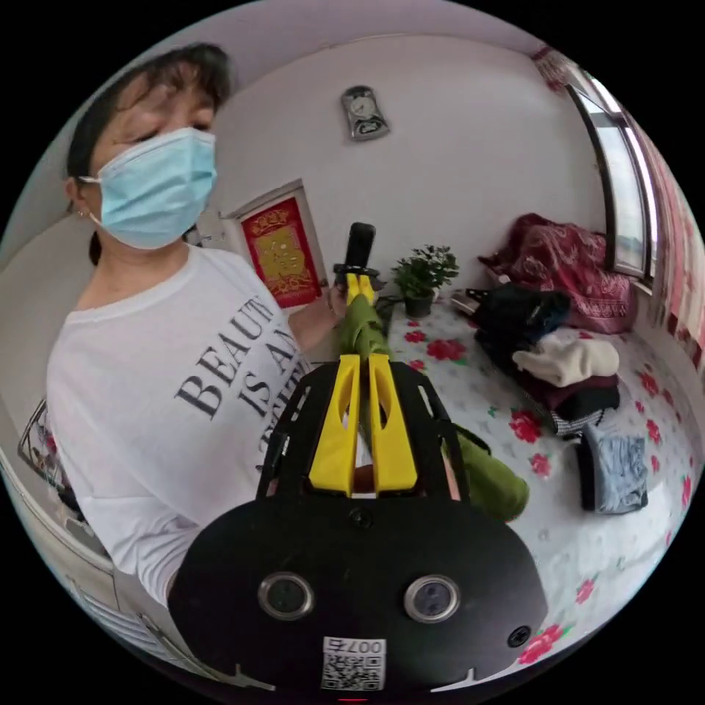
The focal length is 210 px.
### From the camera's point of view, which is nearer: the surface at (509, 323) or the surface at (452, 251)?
surface at (509, 323)

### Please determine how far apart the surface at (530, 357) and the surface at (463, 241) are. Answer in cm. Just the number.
106.5

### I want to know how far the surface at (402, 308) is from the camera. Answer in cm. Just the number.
140.5

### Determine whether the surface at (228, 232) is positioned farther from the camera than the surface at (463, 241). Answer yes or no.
yes

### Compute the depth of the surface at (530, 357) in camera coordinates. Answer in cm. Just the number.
55.0

